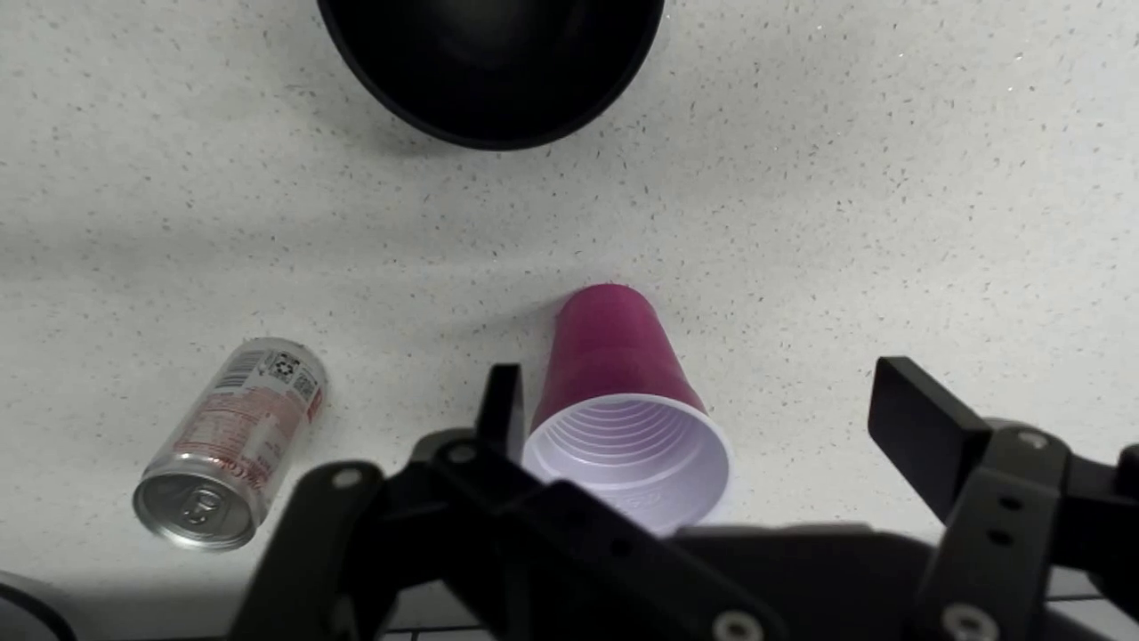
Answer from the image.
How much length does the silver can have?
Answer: 113 mm
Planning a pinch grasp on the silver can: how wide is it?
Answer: 53 mm
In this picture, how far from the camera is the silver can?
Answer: 304 mm
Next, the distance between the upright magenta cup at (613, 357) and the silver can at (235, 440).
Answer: 181 mm
